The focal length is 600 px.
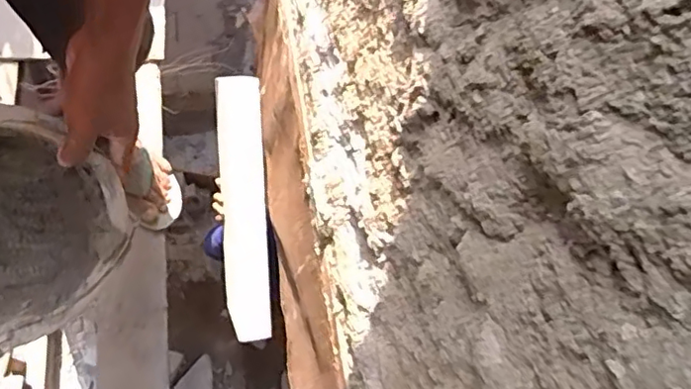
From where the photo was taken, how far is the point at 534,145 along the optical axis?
0.392 m

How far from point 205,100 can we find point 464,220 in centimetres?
212.5

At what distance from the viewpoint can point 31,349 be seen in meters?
2.426

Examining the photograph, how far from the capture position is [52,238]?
636 millimetres

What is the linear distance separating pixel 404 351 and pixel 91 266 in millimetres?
326

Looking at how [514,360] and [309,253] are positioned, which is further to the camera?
[309,253]

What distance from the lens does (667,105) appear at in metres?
0.306

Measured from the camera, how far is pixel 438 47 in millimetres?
520

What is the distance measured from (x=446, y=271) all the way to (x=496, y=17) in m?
0.225

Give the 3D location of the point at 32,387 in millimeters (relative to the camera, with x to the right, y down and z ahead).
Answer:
(-1298, 804, 2360)

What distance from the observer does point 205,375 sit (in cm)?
278.4

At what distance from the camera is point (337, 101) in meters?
0.814

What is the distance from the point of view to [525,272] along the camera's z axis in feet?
1.423

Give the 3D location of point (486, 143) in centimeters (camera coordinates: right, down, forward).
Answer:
(9.9, -4.0, 47.1)

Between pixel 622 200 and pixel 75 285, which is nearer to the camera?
pixel 622 200

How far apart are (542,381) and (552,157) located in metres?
0.146

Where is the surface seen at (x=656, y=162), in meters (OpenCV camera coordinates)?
(0.140, -0.017, 0.314)

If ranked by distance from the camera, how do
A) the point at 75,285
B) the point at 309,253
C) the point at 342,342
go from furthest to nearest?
the point at 309,253 → the point at 342,342 → the point at 75,285

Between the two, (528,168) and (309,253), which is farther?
(309,253)

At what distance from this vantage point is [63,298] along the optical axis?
513 millimetres

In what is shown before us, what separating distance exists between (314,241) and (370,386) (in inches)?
9.50

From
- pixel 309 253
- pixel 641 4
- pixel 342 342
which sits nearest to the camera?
pixel 641 4

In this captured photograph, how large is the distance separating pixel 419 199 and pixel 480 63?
0.176 m
